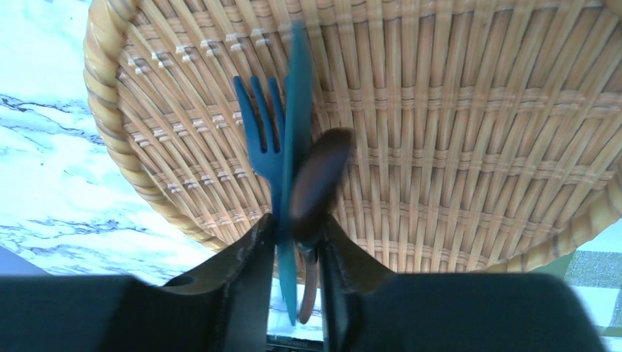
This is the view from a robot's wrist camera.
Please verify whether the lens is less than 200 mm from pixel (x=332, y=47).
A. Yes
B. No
A
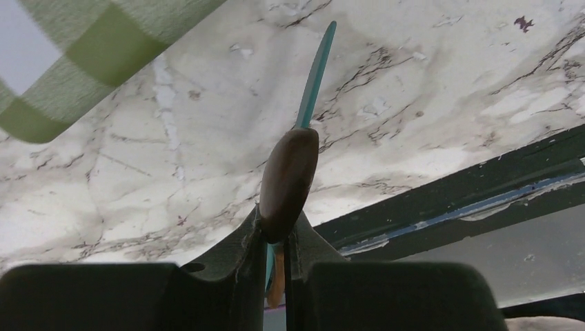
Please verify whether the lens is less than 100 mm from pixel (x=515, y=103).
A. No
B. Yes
A
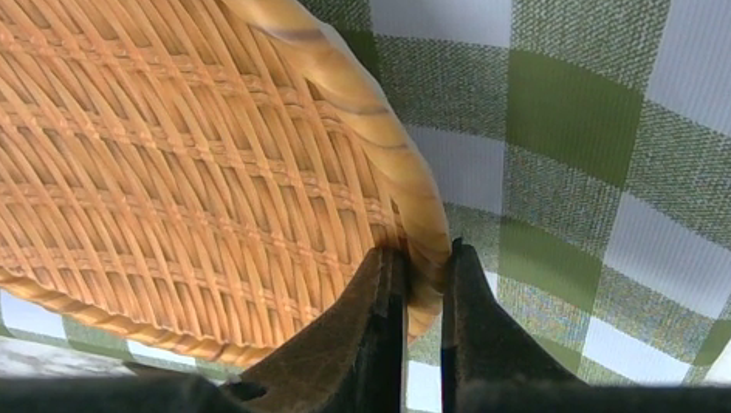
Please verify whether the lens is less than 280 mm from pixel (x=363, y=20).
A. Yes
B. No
A
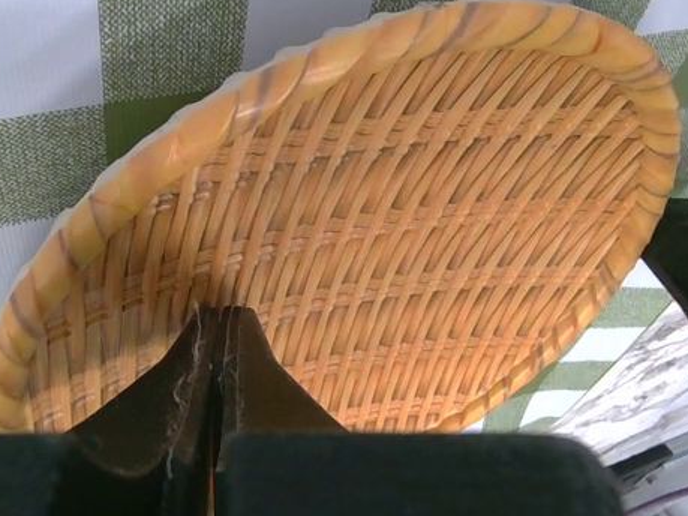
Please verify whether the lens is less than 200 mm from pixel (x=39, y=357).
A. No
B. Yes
B
